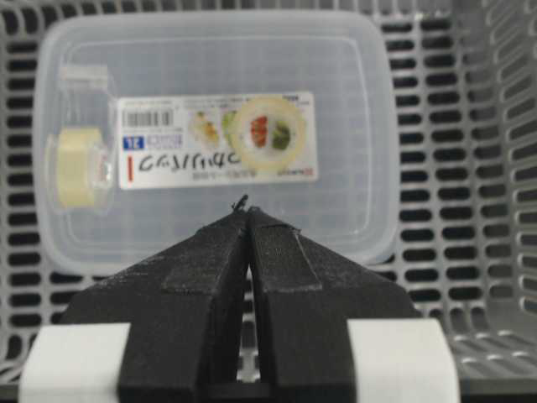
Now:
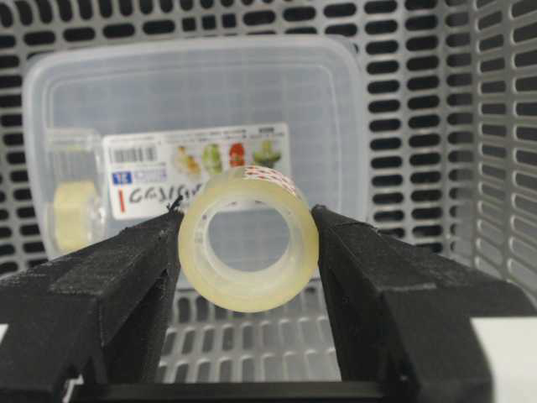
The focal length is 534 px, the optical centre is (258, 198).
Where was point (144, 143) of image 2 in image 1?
[161, 108]
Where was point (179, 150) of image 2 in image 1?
[198, 116]
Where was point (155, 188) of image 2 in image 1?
[168, 155]
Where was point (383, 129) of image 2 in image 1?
[405, 144]
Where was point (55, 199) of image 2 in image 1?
[59, 141]
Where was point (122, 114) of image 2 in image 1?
[140, 78]
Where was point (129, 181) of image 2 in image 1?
[141, 147]
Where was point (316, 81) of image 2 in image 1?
[342, 53]
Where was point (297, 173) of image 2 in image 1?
[323, 145]
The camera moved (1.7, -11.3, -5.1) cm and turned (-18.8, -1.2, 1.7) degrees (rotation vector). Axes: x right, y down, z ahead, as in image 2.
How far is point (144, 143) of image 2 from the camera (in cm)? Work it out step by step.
Match in image 1: (161, 108)
Lens distortion: small
Corrected for the turn = (161, 108) rotated by (18.8, 1.2, -1.7) degrees = (156, -86)
Disparity in y = -86 - 143 = -229 px
Pixels from centre = -86 - 198 = -284 px
Depth = (focal length * move down - pixels from centre * move ahead) / disparity = (534 * (-11.3) - (-284) * (-5.1)) / (-229) = (-6034.2 - 1448.4) / (-229) = -7482.6 / (-229) = 32.7 cm
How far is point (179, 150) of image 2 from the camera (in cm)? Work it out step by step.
Match in image 1: (198, 116)
Lens distortion: small
Corrected for the turn = (198, 116) rotated by (18.8, 1.2, -1.7) degrees = (198, -78)
Disparity in y = -78 - 150 = -228 px
Pixels from centre = -78 - 198 = -276 px
Depth = (focal length * move down - pixels from centre * move ahead) / disparity = (534 * (-11.3) - (-276) * (-5.1)) / (-228) = (-6034.2 - 1407.6) / (-228) = -7441.8 / (-228) = 32.6 cm
